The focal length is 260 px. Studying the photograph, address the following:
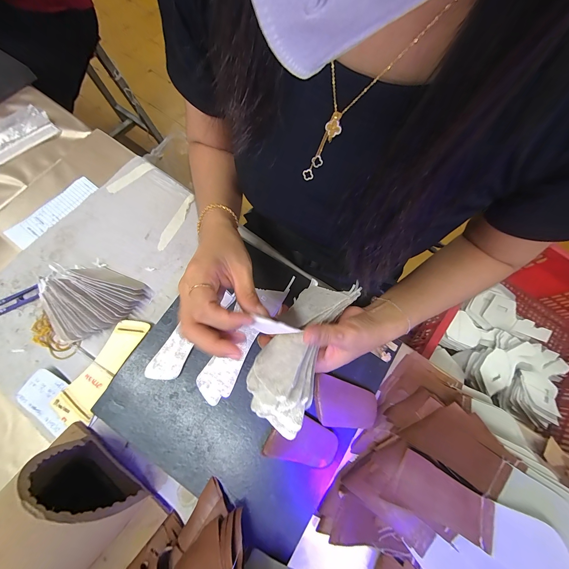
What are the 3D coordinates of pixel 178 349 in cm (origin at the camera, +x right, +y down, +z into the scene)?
(-14.3, 8.8, 34.6)

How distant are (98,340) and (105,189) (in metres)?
0.257

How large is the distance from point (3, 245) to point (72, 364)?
0.767 feet

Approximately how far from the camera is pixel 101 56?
913mm

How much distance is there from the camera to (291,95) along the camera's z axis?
19.1 cm

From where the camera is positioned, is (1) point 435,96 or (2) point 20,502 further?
(2) point 20,502

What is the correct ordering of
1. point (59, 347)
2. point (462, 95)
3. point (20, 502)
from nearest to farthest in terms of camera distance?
point (462, 95), point (20, 502), point (59, 347)

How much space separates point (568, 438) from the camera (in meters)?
0.598

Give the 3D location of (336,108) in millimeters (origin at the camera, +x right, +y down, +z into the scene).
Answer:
(38, -130, 189)

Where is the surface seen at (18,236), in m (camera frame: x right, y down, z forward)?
(-0.422, -0.076, 0.406)

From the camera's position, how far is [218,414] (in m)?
0.332

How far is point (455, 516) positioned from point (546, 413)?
0.601 metres

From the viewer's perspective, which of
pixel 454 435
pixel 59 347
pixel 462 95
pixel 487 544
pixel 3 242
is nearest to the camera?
pixel 462 95

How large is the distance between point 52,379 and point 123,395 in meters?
0.106

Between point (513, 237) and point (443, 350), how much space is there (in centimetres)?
51.3

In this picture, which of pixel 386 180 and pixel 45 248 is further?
pixel 45 248

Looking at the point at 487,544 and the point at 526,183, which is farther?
the point at 487,544

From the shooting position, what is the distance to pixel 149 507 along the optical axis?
0.306 meters

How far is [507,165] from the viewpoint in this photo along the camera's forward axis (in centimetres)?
17.2

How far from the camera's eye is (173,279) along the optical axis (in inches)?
15.89

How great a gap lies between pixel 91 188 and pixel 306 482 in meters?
0.553

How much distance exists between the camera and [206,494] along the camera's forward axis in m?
0.302

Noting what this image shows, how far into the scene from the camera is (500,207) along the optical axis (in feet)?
0.730
